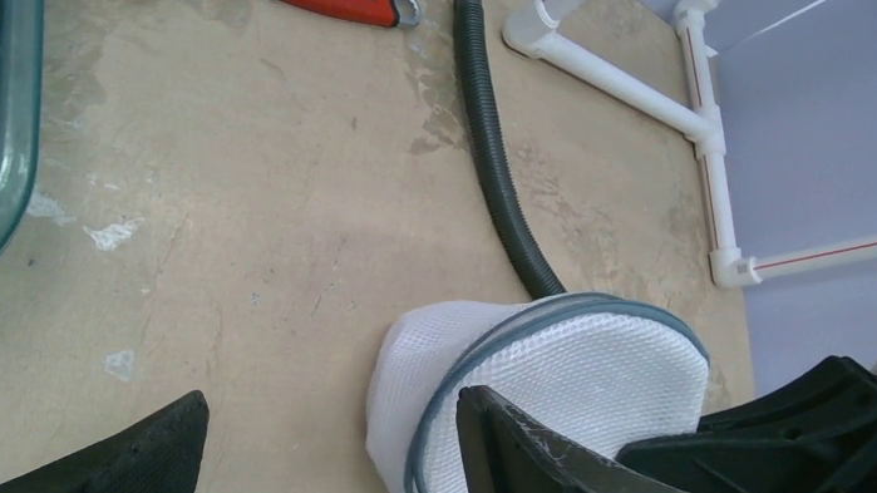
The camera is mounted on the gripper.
> Given the gripper's current pointing direction, how far ahead of the fingertips is the black hose?
[A] 11.2 centimetres [B] 5.1 centimetres [C] 24.4 centimetres [D] 53.4 centimetres
C
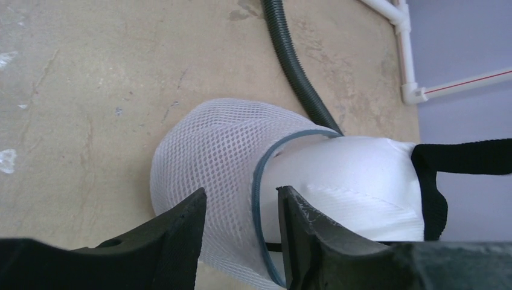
> Given the gripper's current pointing direction, how far ahead of the fingertips is the hose?
[A] 40.0 centimetres [B] 21.9 centimetres
B
